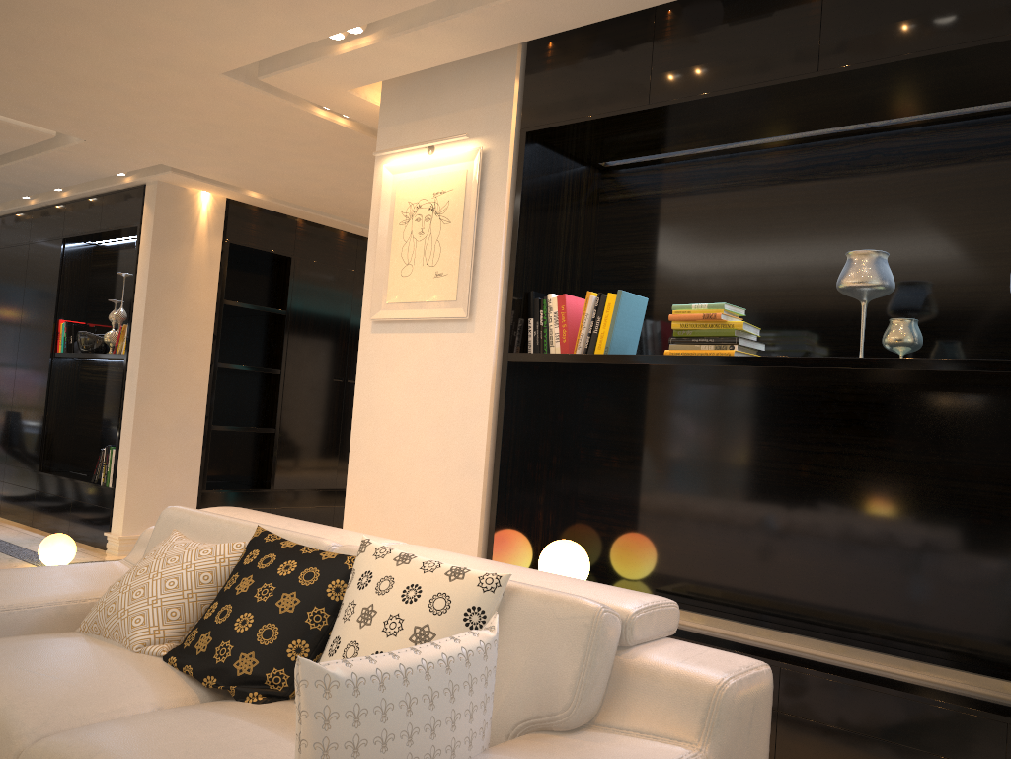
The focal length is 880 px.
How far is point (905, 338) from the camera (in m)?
2.78
